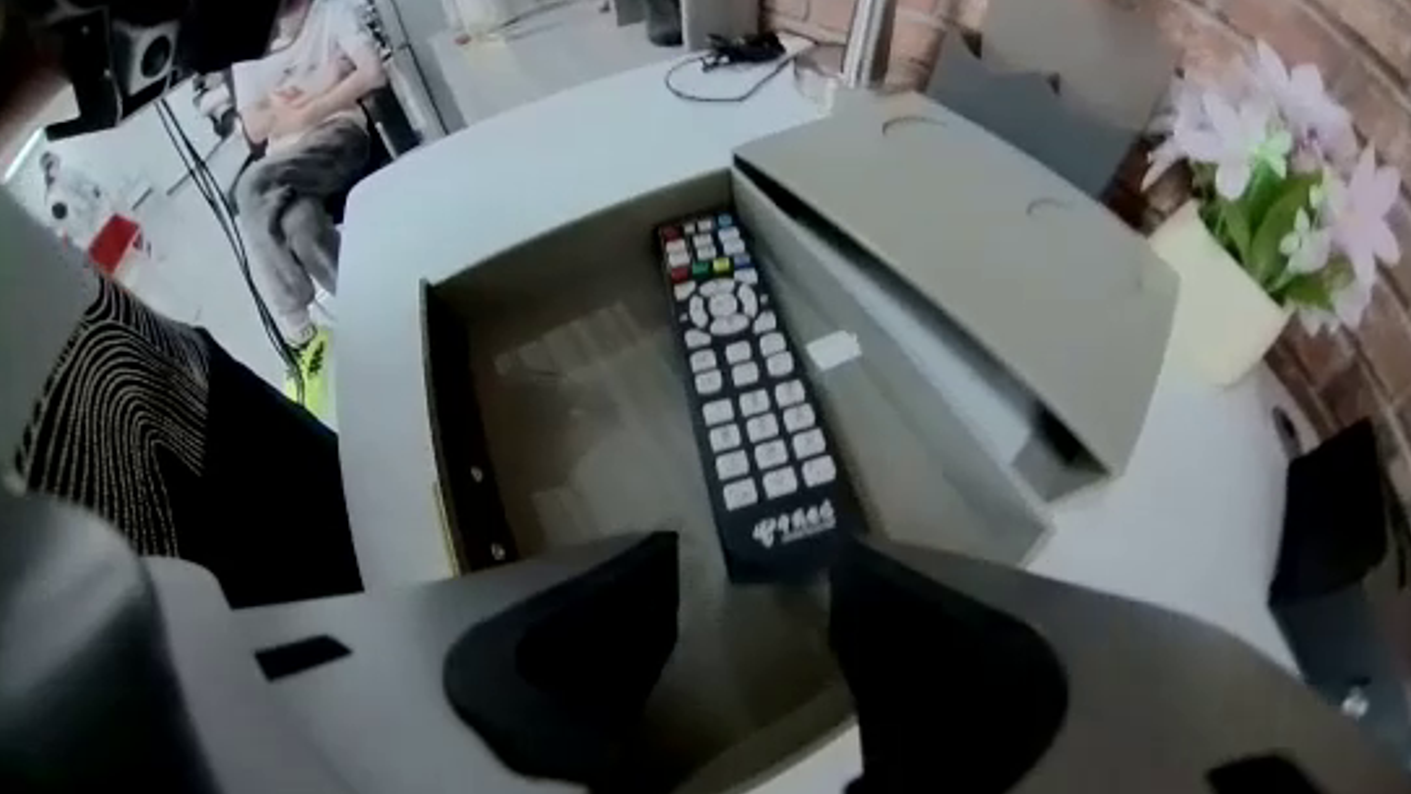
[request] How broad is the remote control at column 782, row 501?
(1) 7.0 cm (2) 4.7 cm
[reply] 2
